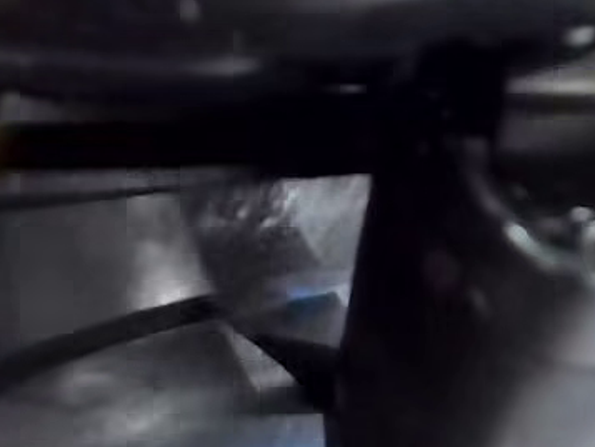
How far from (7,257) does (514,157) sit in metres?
0.07

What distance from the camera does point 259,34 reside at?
0.05 meters

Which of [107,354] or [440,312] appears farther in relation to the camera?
[107,354]

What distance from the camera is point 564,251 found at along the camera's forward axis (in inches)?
1.79

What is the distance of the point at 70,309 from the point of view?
7.5 centimetres

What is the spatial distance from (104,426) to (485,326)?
6.9cm

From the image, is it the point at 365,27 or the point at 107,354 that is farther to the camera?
the point at 107,354

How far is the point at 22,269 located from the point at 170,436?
4.4 centimetres

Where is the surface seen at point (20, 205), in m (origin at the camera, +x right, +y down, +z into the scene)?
(-0.035, -0.002, 0.060)

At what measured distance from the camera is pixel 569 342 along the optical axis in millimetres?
47

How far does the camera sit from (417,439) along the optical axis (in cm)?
6.0

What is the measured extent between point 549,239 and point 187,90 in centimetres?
4.2

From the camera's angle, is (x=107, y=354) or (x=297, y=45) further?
(x=107, y=354)

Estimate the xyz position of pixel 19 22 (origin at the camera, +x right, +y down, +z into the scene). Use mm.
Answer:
(-27, -19, 46)

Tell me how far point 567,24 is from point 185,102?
1.69 inches

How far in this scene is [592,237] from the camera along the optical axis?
4.7cm

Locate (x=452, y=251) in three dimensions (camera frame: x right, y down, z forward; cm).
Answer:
(1.5, 0.3, 5.2)

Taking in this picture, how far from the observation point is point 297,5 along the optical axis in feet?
0.16

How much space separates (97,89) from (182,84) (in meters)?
0.01

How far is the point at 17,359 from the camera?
0.07 meters

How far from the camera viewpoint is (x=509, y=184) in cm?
5.1
